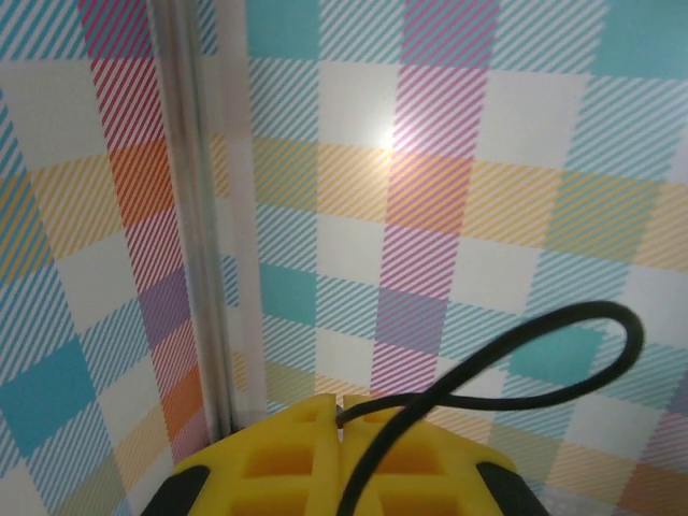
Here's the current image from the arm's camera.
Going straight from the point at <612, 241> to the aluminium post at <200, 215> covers 0.487 meters.
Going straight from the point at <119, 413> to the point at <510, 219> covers 0.516 meters.
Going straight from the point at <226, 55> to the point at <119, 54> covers 0.116 meters.
